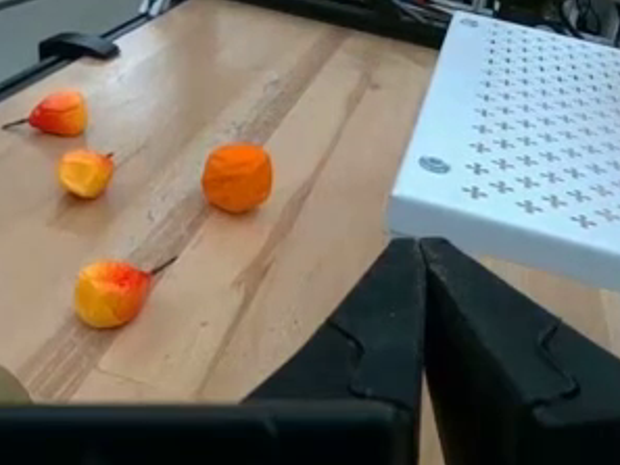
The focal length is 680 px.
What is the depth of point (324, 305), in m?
0.35
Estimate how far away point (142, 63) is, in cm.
58.0
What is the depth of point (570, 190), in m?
0.21
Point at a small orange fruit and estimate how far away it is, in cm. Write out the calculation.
Pixel: (236, 174)
Edges: (203, 178), (272, 178)
Size in pixels = 272 - 203 = 69 px
True size ≈ 4.0 cm
Distance = focal length · true size / size in pixels = 680 · 4.0 / 69 = 39.4 cm
